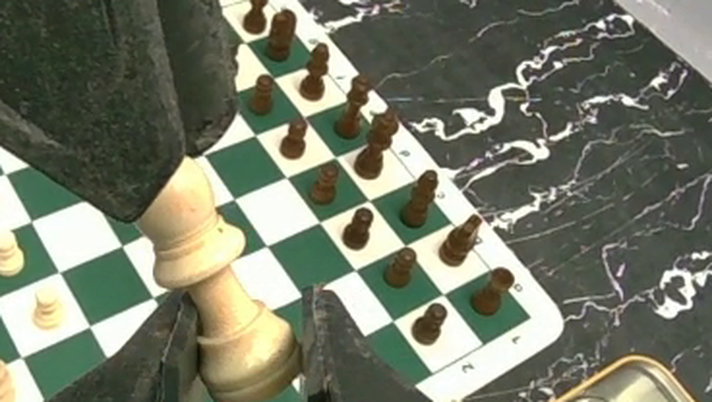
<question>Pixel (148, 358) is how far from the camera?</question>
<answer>4.1 in.</answer>
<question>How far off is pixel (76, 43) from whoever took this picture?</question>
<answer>3.8 in.</answer>
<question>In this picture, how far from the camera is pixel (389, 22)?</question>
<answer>24.4 in.</answer>
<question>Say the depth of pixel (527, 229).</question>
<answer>21.0 in.</answer>
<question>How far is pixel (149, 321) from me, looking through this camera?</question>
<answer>4.7 in.</answer>
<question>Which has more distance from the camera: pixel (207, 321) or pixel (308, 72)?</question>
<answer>Pixel (308, 72).</answer>
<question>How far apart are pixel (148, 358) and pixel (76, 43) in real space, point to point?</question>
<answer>1.6 in.</answer>
